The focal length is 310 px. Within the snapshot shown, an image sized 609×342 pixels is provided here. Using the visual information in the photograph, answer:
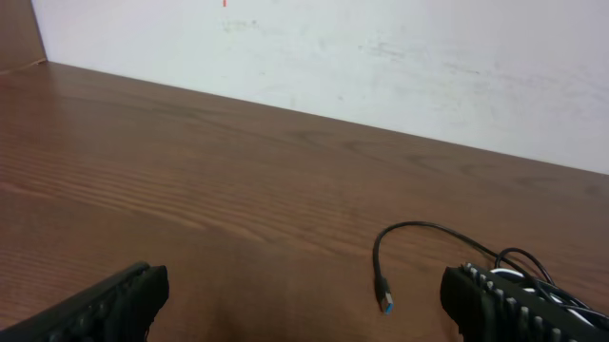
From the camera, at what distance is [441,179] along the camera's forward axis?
48.8cm

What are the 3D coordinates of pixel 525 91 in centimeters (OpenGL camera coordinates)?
(39.2, 14.3, -54.8)

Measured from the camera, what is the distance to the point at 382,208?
0.40 m

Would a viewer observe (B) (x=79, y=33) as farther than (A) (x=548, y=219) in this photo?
Yes

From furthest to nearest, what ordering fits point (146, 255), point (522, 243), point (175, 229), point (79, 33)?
point (79, 33) > point (522, 243) > point (175, 229) > point (146, 255)

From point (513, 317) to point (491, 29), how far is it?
573 mm

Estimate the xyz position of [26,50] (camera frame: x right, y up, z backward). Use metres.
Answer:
(-0.511, 0.220, -0.558)

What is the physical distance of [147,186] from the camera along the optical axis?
353 mm

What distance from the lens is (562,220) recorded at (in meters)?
0.45

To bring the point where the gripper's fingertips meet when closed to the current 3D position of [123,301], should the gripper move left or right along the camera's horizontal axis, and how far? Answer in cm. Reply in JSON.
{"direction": "left", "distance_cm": 4.2}

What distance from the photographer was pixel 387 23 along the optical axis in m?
0.51

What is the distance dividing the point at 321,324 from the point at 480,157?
1.587 ft

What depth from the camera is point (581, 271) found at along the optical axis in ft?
1.19

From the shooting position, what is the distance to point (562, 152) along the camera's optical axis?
60.3 cm

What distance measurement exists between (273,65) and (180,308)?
0.44 meters

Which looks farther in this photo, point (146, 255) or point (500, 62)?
point (500, 62)

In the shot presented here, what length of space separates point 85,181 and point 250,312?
24.4cm

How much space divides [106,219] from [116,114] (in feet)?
0.80

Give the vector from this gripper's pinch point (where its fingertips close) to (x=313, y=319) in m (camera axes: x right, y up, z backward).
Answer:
(0.007, -0.089, -0.160)

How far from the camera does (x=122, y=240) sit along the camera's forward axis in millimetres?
286

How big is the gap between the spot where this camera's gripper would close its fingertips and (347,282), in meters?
0.21

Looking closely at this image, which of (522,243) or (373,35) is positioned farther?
(373,35)

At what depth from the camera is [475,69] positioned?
0.54m

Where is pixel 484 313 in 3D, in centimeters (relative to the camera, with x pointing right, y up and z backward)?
(4.2, -3.3, -7.2)

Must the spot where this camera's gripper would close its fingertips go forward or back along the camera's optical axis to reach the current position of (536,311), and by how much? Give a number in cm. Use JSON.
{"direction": "back", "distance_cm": 3.2}

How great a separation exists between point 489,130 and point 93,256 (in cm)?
64.7

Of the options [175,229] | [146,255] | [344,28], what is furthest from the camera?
[344,28]
